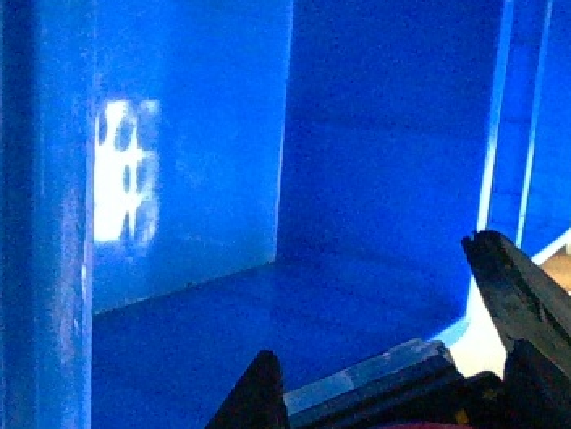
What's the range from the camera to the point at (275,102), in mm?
Approximately 487 mm

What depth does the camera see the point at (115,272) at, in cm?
Approximately 38.8 cm

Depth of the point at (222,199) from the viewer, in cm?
Approximately 45.1 cm

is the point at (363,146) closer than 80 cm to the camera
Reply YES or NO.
YES

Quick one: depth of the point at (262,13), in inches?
Approximately 18.3 in

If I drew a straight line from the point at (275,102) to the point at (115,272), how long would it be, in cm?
Approximately 18.0 cm

